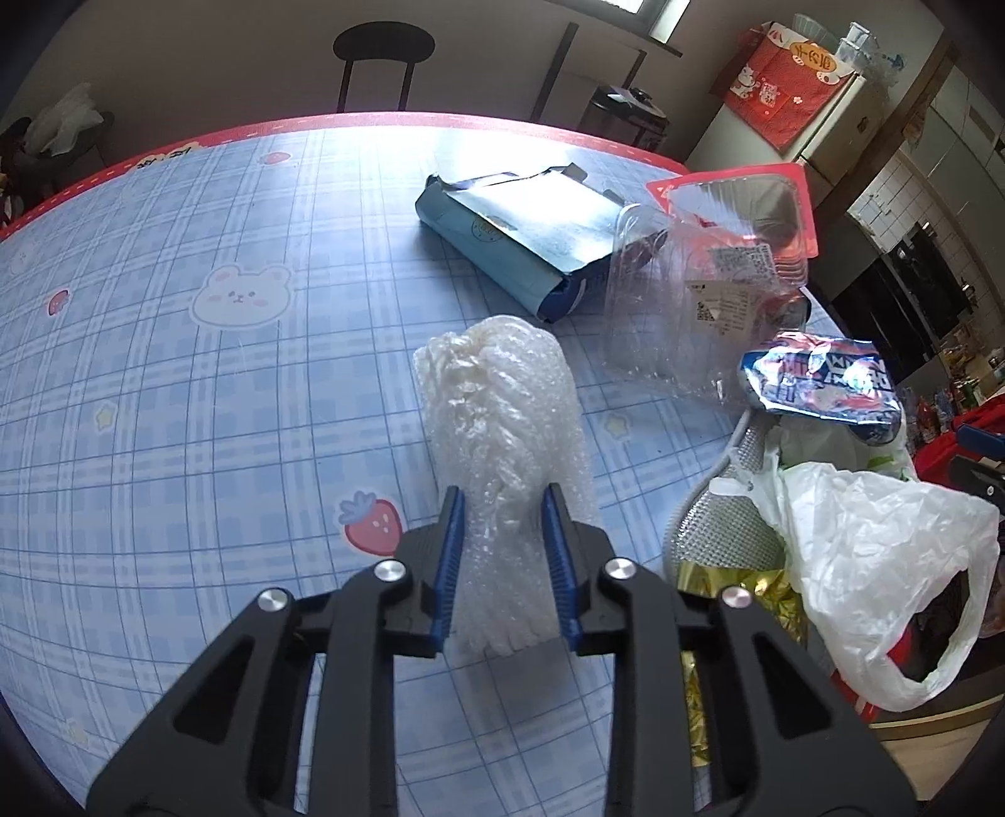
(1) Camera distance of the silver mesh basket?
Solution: around 17.1 cm
